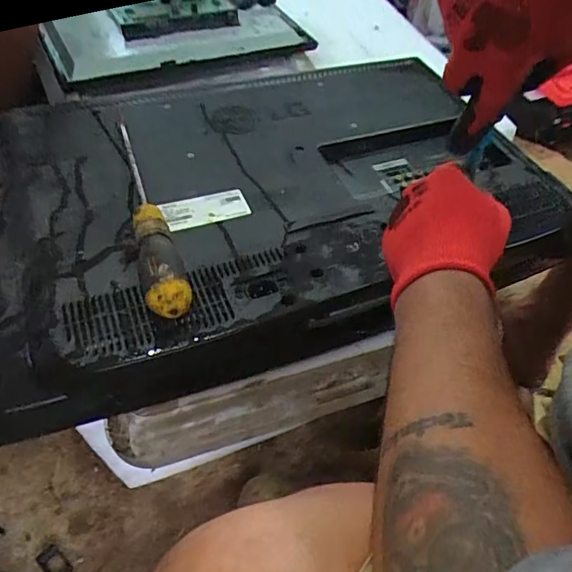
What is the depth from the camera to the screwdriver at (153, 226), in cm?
44.4
